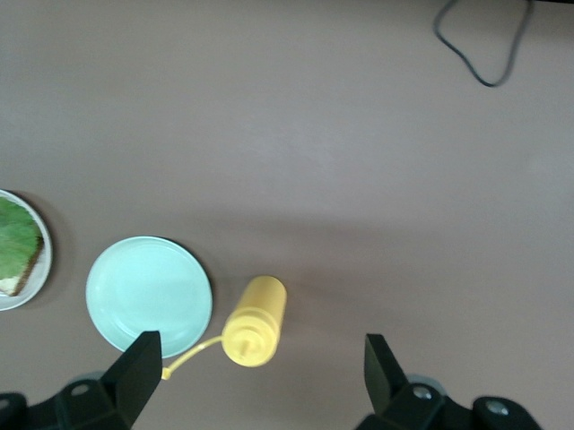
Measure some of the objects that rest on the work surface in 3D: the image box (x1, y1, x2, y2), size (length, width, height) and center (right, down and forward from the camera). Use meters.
1. yellow squeeze bottle: [222, 276, 286, 367], [0.064, 0.061, 0.175], [-0.037, 0.129, 0.467] m

